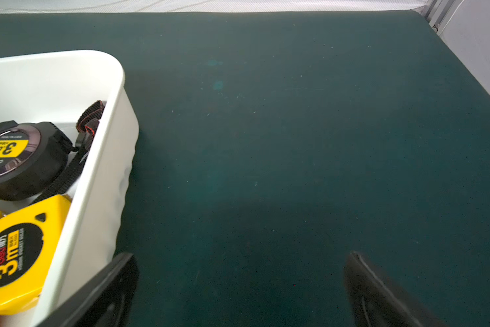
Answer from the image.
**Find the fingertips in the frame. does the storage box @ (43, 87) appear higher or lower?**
Higher

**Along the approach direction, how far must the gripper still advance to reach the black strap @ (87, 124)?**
13 cm

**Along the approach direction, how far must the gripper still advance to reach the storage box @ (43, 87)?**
16 cm

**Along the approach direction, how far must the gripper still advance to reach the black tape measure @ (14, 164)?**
8 cm

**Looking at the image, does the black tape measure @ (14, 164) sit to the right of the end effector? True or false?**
False

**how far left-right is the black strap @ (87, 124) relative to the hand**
Left 14 cm

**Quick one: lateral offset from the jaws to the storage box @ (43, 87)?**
Left 20 cm

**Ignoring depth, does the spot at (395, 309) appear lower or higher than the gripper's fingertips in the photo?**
Lower

